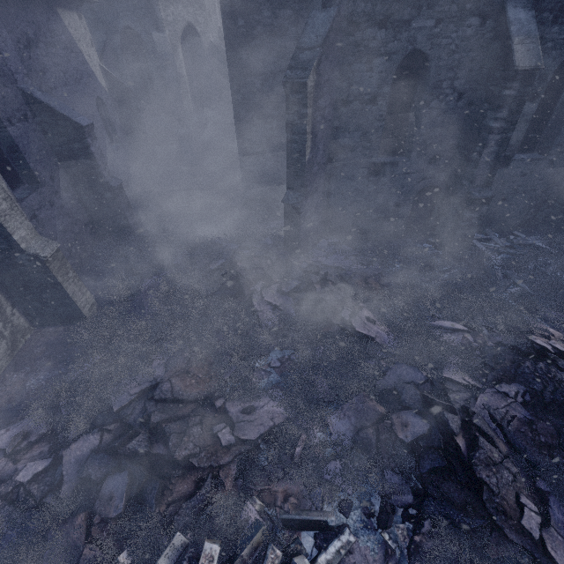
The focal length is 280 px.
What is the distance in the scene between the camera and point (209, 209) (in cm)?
1227

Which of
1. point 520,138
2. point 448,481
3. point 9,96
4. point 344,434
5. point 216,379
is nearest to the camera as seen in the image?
point 448,481

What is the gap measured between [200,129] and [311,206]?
1056 cm

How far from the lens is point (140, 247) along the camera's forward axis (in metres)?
9.86

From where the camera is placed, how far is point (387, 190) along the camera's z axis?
9.16 m

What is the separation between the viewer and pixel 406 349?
6.31 m

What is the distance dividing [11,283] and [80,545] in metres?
5.77

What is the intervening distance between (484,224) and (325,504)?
34.4 ft

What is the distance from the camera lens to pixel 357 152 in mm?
8312

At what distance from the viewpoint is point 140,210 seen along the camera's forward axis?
13.0 meters

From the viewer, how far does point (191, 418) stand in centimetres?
498

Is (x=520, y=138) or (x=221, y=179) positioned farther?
(x=221, y=179)

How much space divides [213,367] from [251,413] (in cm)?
141

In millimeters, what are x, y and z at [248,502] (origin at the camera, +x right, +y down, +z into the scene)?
(-510, 3410, 4355)

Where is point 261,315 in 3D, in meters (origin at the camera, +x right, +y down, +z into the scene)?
(-0.53, 0.86, 7.16)

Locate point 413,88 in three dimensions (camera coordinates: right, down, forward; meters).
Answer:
(3.59, -5.27, 7.68)

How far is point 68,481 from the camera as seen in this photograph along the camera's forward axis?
4.61 m

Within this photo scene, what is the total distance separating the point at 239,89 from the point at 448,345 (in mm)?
9581

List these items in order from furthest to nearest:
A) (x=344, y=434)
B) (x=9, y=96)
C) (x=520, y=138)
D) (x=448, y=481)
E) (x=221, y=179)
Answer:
(x=221, y=179), (x=520, y=138), (x=9, y=96), (x=344, y=434), (x=448, y=481)

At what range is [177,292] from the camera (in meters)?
7.92

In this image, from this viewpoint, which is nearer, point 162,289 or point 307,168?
point 307,168

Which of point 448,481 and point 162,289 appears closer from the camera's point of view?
point 448,481

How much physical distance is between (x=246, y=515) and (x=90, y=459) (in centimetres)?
273
